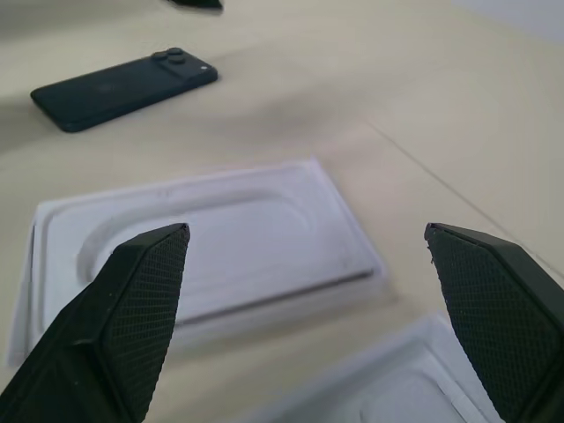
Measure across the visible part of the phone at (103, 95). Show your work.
True size ≈ 15.4 cm
Edge pixels: (46, 113), (207, 64)
Size in the image = √((207 − 46)² + (113 − 64)²) = 168 px
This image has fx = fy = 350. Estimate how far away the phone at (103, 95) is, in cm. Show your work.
Distance from the camera = focal length × true size / size in the image = 350 × 15.4 / 168 = 32.1 cm
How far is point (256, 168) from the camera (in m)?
0.248
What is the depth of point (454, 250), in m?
0.087
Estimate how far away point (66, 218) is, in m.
0.204
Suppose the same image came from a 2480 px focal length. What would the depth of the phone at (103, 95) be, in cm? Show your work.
Distance from the camera = focal length × true size / size in the image = 2480 × 15.4 / 168 = 227.3 cm
